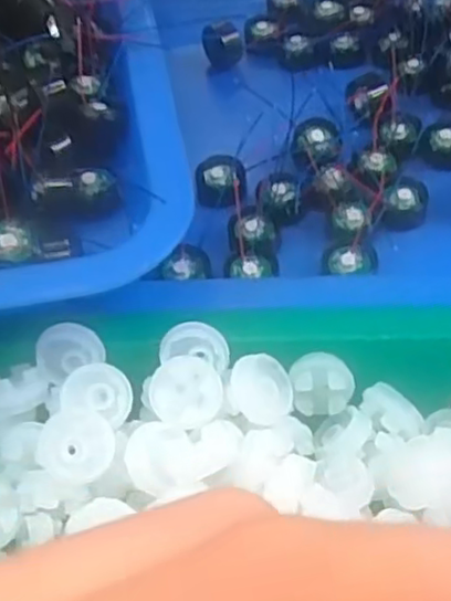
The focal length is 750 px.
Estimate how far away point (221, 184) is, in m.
0.313
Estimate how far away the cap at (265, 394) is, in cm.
22.5
